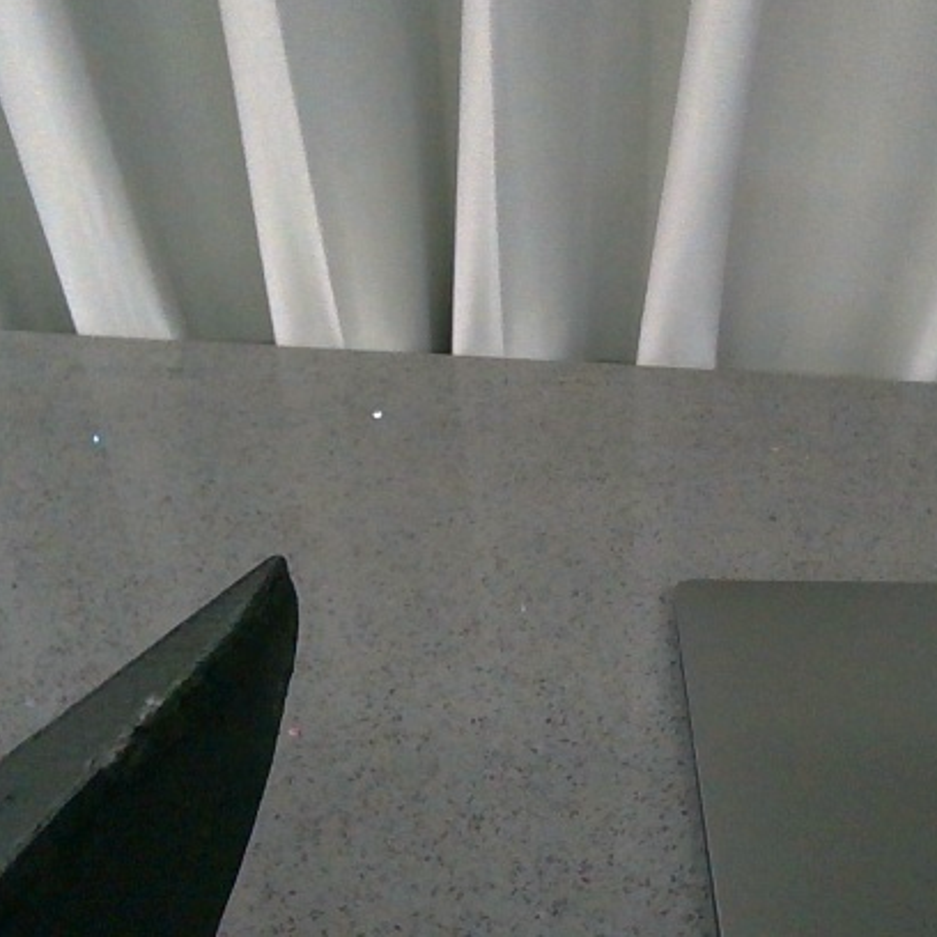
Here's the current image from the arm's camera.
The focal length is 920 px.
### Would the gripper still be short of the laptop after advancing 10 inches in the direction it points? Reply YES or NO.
NO

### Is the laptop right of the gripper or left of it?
Right

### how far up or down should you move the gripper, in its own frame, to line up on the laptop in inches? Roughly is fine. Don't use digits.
Ten inches down

